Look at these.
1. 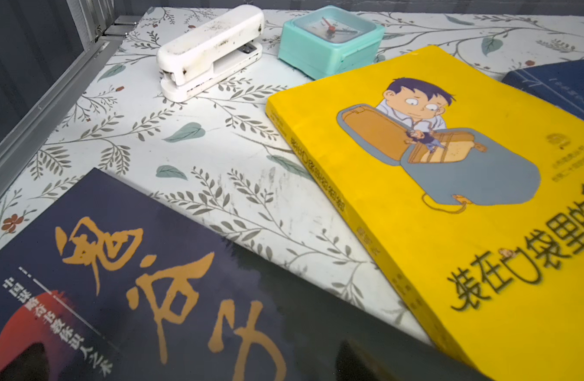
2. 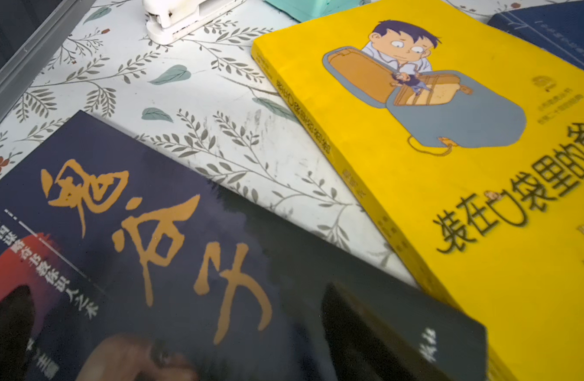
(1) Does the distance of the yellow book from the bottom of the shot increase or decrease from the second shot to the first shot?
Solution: Decrease
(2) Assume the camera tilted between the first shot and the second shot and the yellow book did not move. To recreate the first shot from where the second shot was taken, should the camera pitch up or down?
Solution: Up
